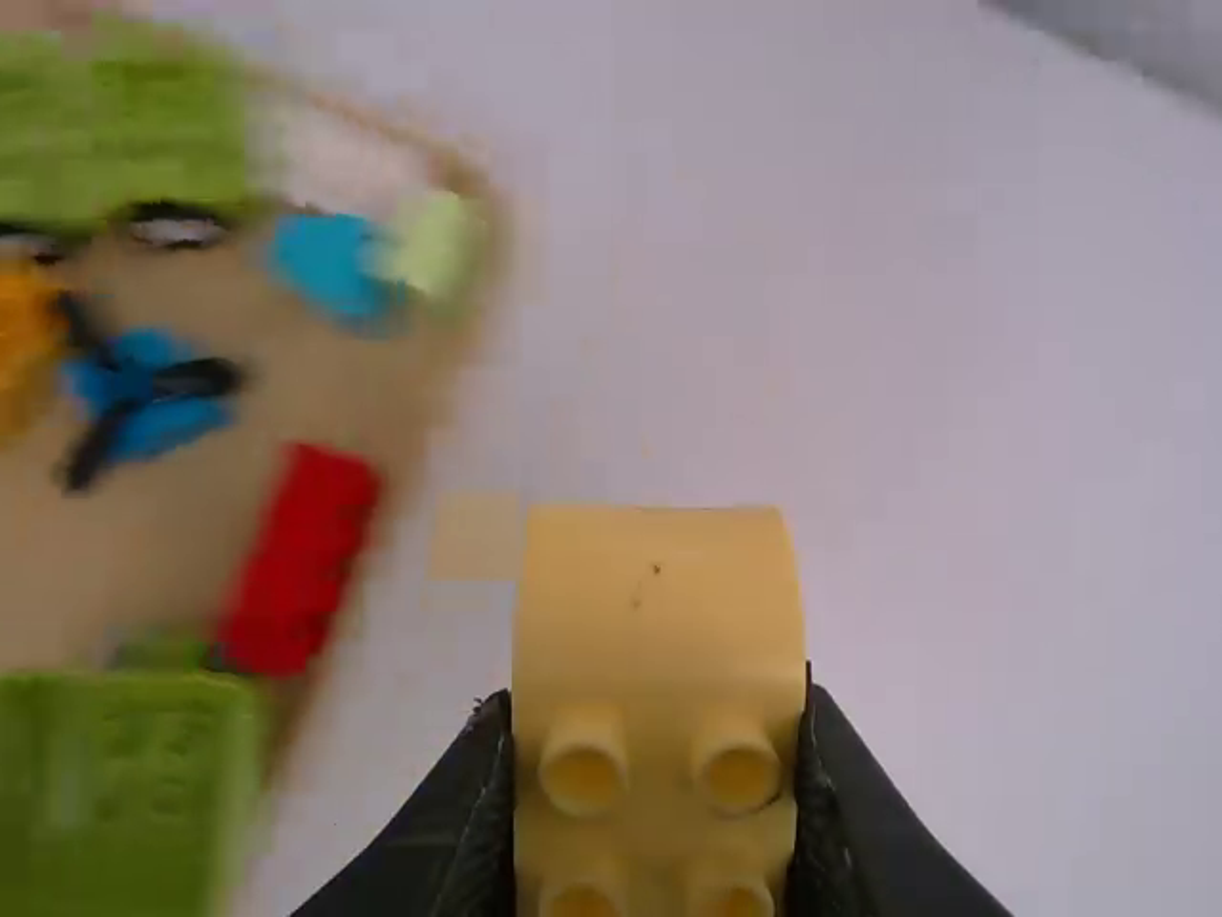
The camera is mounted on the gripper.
To fit around the red block at (300, 553), the fingers should spread 3 cm.
Of the yellow block at (661, 612) and the red block at (300, 553), the more remote from the camera is the red block.
From one end to the other, the red block at (300, 553) is roughly 7 cm.
